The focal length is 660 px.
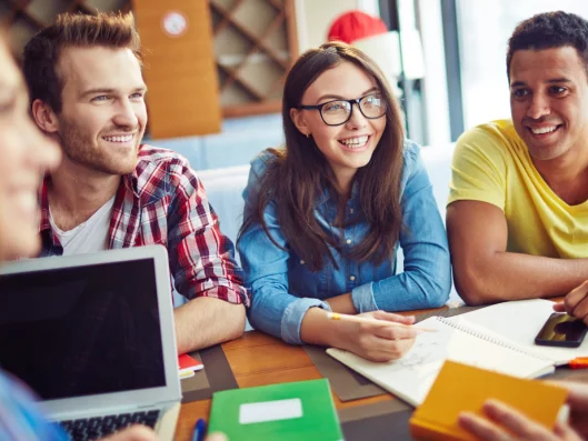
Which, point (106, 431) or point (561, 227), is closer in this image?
point (106, 431)

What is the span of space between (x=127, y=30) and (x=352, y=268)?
22.9 inches

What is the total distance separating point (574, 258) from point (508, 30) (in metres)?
1.29

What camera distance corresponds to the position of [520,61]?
120cm

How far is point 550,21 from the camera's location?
118 cm

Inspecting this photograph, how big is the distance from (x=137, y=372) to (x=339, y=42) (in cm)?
72

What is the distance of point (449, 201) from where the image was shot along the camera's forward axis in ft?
4.06

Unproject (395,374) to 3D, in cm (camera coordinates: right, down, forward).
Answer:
(12, 18, 78)

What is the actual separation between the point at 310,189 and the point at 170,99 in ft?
8.62

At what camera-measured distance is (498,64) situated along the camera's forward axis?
2336mm

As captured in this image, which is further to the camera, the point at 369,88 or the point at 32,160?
the point at 369,88

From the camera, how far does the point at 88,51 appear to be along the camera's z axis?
1148mm

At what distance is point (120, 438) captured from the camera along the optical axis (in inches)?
23.3

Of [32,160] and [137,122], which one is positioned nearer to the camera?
[32,160]

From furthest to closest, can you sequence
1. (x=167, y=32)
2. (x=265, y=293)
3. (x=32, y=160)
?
1. (x=167, y=32)
2. (x=265, y=293)
3. (x=32, y=160)

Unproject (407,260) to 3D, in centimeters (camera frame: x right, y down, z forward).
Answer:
(20, 7, 116)

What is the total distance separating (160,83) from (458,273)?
2827 millimetres

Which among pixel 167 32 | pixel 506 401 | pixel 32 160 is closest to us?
pixel 32 160

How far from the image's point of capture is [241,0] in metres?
3.85

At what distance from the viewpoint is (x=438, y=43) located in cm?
283

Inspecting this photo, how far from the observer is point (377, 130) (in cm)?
119

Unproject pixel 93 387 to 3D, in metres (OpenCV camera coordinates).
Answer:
(-0.23, 0.19, 0.75)

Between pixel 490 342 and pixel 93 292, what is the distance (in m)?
0.49
